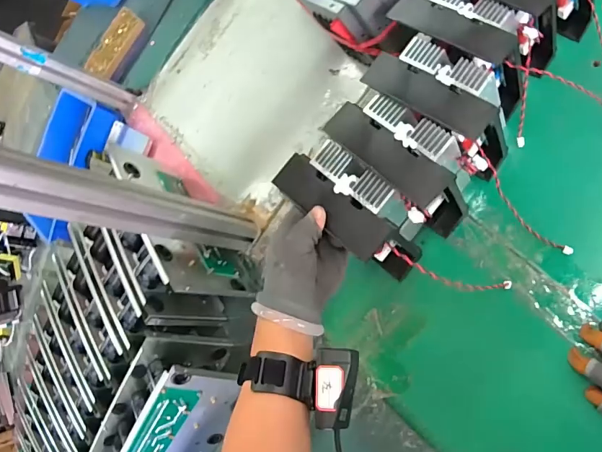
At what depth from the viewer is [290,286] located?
38.4 cm

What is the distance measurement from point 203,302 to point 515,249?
41.7 cm

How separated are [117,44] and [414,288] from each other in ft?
2.81

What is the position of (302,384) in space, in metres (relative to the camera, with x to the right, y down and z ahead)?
(-0.002, 0.133, 0.360)

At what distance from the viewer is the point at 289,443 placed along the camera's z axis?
0.32 metres

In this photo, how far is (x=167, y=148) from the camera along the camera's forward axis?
0.75 metres

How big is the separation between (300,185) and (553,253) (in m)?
0.27

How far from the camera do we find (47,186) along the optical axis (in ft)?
1.16

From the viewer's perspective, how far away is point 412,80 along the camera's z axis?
0.40 m

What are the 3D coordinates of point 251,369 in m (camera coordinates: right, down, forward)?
(-0.046, 0.122, 0.367)

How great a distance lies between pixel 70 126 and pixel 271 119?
56.4 cm

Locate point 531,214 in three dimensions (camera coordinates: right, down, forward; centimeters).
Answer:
(24.2, -1.4, 42.4)

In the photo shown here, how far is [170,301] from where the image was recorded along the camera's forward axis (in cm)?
54.1

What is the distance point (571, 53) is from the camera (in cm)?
42.3

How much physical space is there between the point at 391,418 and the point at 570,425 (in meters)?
0.20

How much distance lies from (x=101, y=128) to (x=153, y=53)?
186 mm

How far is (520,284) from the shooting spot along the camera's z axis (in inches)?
16.48

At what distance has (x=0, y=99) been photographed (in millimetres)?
1441
